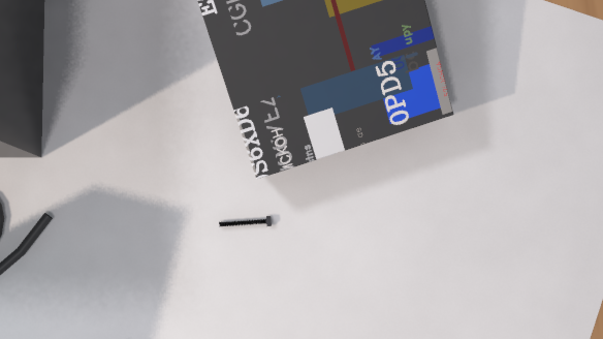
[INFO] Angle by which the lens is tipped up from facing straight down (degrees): 6
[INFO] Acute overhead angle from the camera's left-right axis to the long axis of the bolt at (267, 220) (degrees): 4
